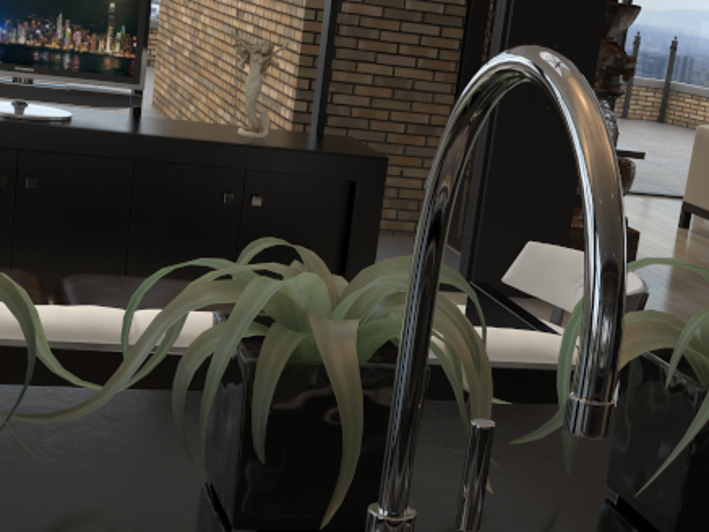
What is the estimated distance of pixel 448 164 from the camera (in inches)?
33.9

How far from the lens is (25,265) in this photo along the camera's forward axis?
234 inches

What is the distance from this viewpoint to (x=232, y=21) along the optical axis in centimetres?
665

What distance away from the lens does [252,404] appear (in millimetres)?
1100

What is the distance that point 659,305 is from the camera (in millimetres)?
7486

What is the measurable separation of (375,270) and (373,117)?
5769 millimetres

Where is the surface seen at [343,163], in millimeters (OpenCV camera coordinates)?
(-46, -434, 6113)

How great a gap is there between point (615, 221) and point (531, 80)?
0.12 m

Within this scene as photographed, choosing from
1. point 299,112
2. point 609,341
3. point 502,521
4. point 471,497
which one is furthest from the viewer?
point 299,112

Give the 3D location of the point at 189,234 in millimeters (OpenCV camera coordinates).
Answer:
(-696, -131, 6100)

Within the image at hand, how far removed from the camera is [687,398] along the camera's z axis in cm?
119

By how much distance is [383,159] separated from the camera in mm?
6158

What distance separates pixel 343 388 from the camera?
3.47 feet

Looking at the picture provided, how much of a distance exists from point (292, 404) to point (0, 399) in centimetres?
41

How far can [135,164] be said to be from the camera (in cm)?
598

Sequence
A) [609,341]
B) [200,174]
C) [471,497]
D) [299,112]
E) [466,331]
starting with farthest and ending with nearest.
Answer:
[299,112] > [200,174] > [466,331] > [471,497] > [609,341]

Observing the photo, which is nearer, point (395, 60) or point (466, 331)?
point (466, 331)

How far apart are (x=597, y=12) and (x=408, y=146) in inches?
44.6

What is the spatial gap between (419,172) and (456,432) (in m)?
5.63

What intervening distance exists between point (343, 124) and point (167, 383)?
421 cm

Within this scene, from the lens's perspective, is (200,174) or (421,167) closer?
(200,174)

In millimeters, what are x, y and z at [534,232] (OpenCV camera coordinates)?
(906, -166, 7179)

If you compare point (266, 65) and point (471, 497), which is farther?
point (266, 65)
